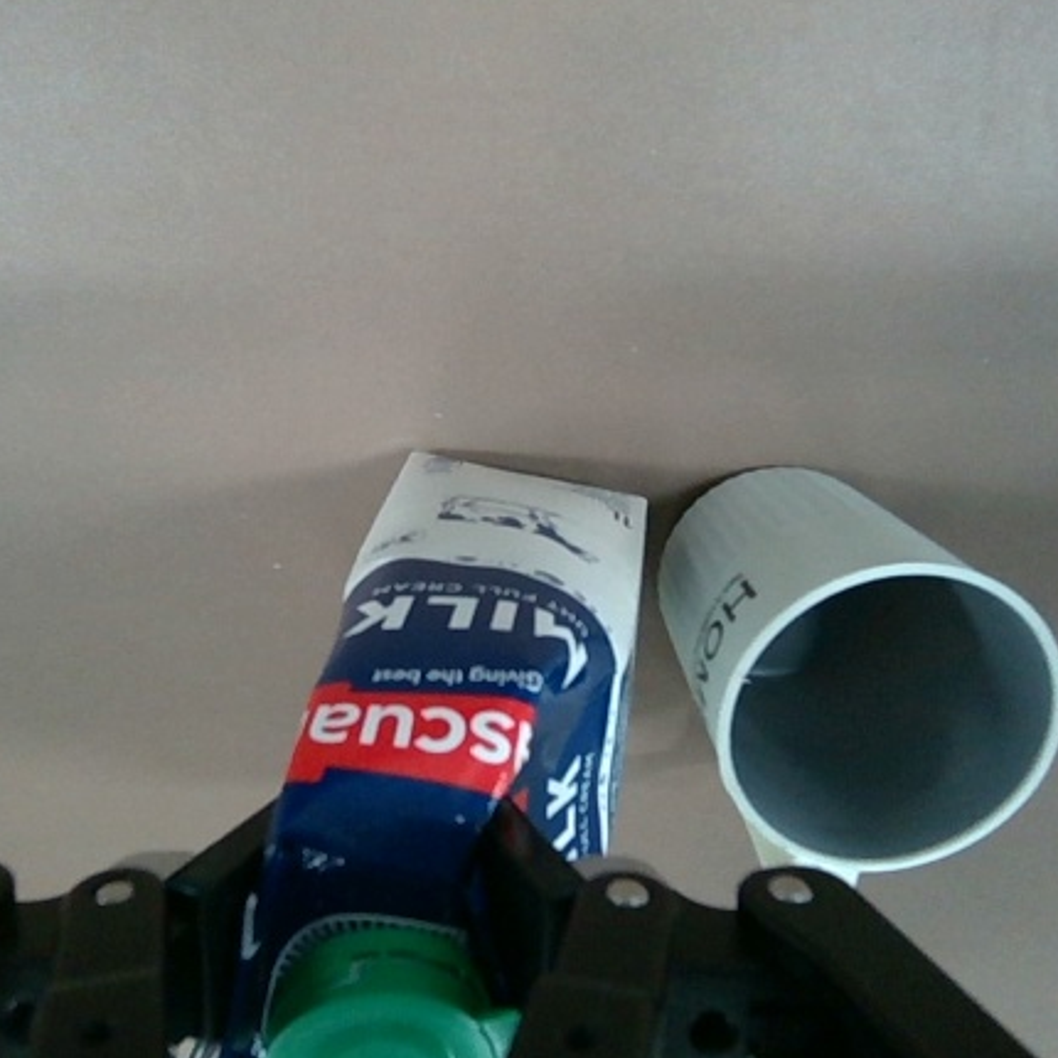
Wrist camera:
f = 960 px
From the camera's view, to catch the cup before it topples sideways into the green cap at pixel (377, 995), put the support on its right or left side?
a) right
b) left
b
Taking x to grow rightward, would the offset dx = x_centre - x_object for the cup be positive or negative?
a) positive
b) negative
b
